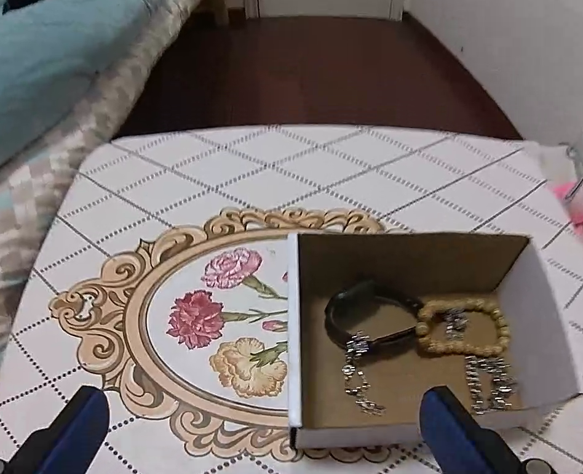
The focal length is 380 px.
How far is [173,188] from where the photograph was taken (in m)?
0.362

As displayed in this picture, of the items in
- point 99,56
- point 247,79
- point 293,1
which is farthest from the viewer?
point 293,1

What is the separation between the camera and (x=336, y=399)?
0.759ft

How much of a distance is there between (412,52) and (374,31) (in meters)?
0.302

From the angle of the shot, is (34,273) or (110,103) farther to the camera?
(110,103)

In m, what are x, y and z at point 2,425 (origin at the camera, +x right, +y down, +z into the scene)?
(-0.225, 0.142, 0.202)

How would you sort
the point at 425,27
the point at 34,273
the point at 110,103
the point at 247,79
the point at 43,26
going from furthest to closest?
1. the point at 425,27
2. the point at 247,79
3. the point at 110,103
4. the point at 43,26
5. the point at 34,273

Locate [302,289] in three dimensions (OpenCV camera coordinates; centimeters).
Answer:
(0.8, 3.7, 27.2)

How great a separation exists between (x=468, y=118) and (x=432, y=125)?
0.198 m

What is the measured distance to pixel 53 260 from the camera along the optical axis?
1.004ft

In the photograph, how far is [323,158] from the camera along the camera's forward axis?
1.277ft

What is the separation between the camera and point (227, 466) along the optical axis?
0.666 ft

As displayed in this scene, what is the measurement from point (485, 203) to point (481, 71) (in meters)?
1.275

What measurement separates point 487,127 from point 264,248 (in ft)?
4.246

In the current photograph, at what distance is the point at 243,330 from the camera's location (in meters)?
0.265

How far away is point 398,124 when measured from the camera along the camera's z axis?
4.006 ft

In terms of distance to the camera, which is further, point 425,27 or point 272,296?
point 425,27

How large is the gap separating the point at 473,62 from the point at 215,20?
4.527 feet

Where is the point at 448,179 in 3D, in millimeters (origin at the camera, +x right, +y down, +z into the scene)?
(166, -63, 373)

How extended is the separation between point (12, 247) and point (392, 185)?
1.328 ft

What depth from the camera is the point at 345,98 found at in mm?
1318

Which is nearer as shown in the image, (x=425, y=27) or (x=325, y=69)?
(x=325, y=69)

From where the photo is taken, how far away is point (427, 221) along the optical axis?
0.336 m
